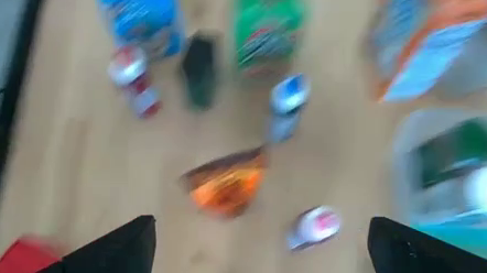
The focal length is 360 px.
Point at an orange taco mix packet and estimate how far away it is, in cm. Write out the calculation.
Position in the image: (223, 183)
Edge pixels: (193, 200), (262, 174)
Size in pixels = sqrt((262 - 193)**2 + (200 - 174)**2) = 74 px
Real size ~ 7.4 cm
Distance from the camera = focal length * real size / size in pixels = 360 * 7.4 / 74 = 36.0 cm
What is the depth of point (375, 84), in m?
0.468
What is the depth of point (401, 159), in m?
0.433
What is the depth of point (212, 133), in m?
0.448
